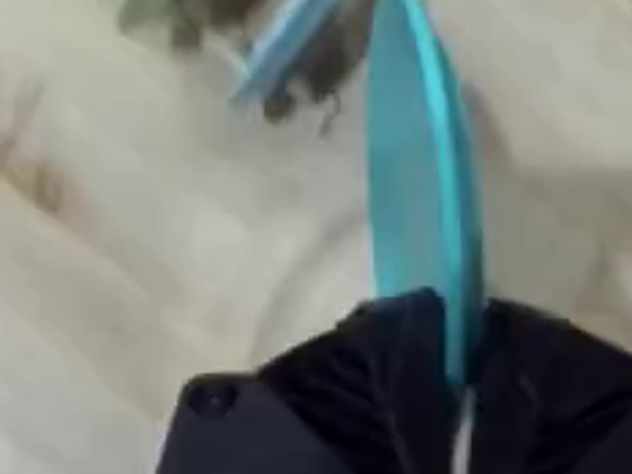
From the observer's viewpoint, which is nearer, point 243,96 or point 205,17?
point 243,96

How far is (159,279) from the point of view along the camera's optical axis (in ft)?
1.51

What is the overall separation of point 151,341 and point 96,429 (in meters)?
0.05

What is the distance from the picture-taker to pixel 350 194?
0.45 m

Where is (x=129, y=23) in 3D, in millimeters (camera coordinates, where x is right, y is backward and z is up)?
(-69, -389, 81)

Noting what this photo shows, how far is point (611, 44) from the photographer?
443mm

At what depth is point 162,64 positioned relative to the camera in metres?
0.46

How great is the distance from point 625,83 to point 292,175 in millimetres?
157

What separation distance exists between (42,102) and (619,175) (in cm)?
26.2

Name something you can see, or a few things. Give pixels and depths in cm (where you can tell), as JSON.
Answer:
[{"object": "rack", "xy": [281, 34], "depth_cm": 34.9}, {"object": "turquoise plate", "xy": [418, 129]}]

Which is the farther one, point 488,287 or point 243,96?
point 488,287

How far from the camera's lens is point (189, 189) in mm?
461

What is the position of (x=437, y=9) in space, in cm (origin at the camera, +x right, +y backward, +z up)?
(5.5, -45.0, 10.3)

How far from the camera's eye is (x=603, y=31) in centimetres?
44.4

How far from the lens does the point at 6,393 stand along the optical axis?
46.8cm

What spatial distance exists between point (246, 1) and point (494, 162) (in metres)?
0.13

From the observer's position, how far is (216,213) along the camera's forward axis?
18.09 inches
